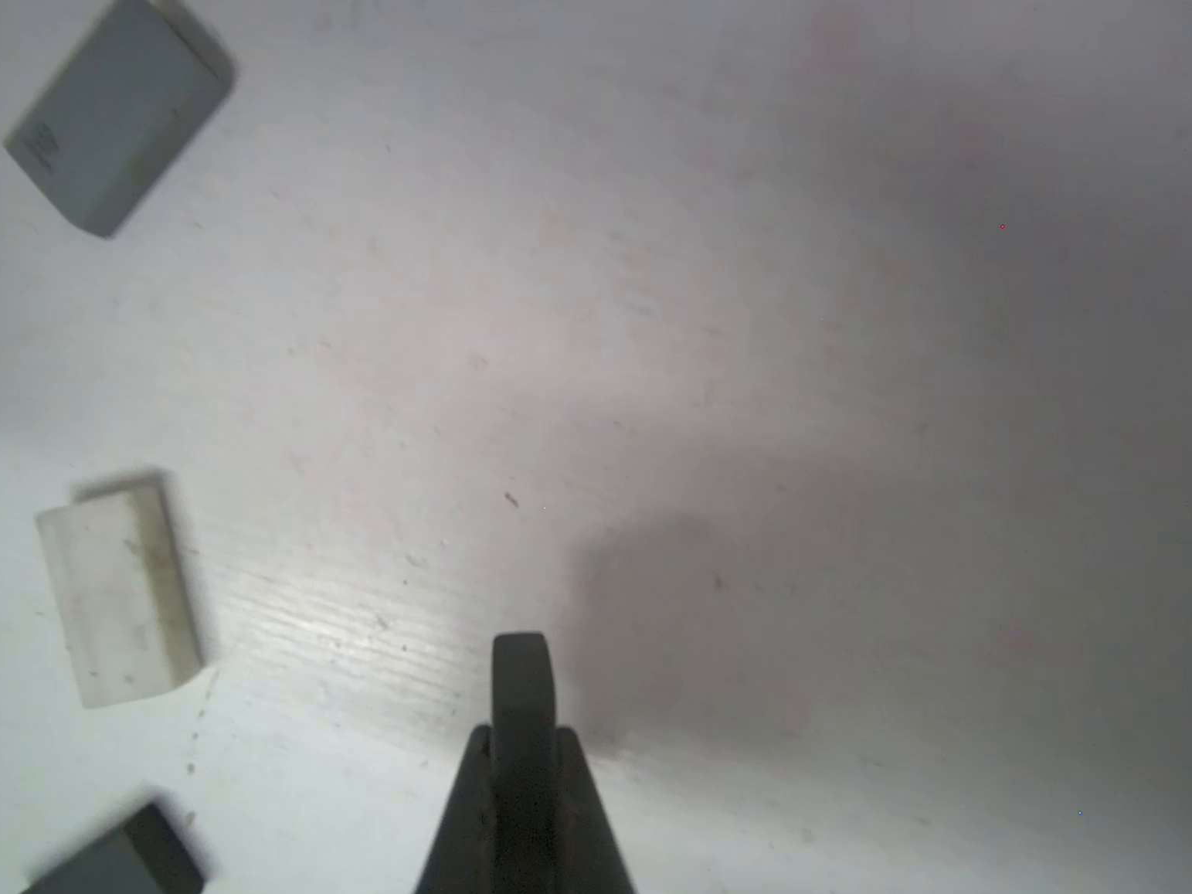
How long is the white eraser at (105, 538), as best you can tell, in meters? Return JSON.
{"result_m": 0.043}
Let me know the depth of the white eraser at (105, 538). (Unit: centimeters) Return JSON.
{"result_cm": 11.6}
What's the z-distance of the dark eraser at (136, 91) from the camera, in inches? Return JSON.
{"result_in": 4.4}
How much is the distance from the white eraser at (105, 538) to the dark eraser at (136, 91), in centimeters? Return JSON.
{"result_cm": 9.1}
